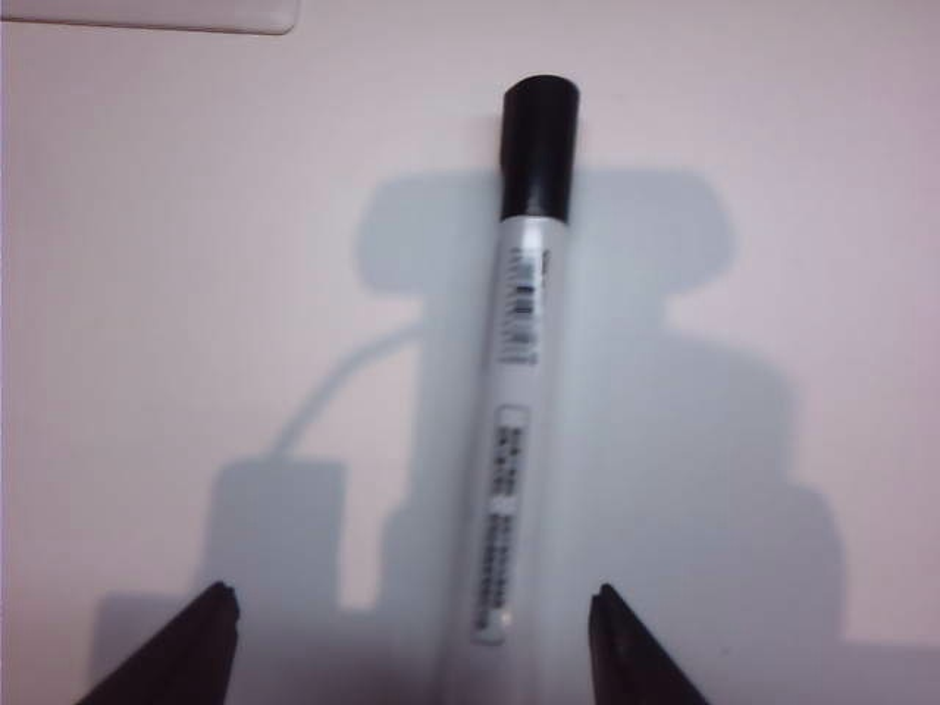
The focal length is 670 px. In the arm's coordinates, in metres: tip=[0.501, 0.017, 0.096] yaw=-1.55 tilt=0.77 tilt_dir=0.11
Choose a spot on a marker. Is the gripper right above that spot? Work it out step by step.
Marker: pixel (522, 369)
Going straight down, the gripper lands at: (451, 578)
Gap right in the picture ≈ 0.014 m
Gap up in the picture ≈ 0.041 m
Picture right, in the arm's axes = (cos(yaw), sin(yaw)) = (cos(-1.55), sin(-1.55)) = (0.021, -1.000)
Picture up, in the arm's axes = (-sin(yaw), cos(yaw)) = (1.000, 0.021)
Move = gap right × picture right + gap up × picture up = 0.014 × (0.021, -1.000) + 0.041 × (1.000, 0.021) = (0.041, -0.013) m
Target = tip + move = (0.501, 0.017) + (0.041, -0.013) = (0.542, 0.004) m
Distance to move = √(0.041² + (-0.013)²) = 0.043 m
Lined up (within 0.02 m)? 0.043 ≥ 0.02, so no
